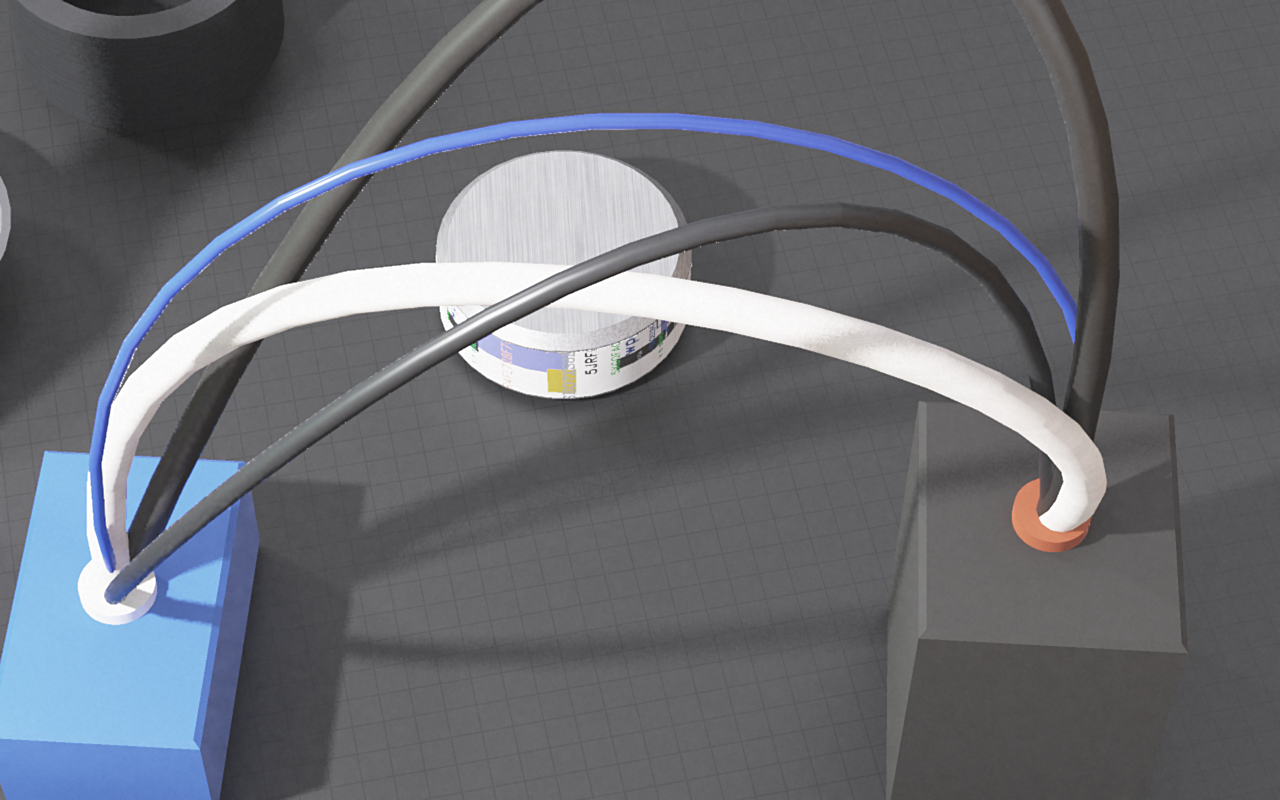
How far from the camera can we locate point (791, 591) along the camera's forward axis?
94.4 cm

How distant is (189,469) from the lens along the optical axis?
0.853 metres

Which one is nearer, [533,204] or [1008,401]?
[1008,401]

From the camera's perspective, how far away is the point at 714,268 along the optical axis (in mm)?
1019

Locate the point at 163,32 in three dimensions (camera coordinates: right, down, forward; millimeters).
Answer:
(-163, -126, 1014)

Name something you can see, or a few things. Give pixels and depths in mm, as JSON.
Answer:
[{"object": "can", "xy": [570, 230], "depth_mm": 983}]

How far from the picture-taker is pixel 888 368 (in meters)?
0.745

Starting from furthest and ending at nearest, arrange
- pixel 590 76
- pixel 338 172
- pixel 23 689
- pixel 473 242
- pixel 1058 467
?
pixel 590 76
pixel 473 242
pixel 23 689
pixel 1058 467
pixel 338 172

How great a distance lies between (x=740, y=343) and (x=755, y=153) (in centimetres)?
8.4

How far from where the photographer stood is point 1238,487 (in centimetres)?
96.9

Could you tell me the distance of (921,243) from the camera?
0.697 metres

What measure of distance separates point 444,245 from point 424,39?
0.419 feet

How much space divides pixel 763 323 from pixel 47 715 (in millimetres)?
260

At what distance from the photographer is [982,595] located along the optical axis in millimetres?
809

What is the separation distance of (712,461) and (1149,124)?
0.216m

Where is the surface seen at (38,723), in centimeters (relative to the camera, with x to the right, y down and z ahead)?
(-17.4, 9.4, 85.8)

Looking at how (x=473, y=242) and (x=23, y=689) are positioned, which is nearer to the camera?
(x=23, y=689)

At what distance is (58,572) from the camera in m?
0.887
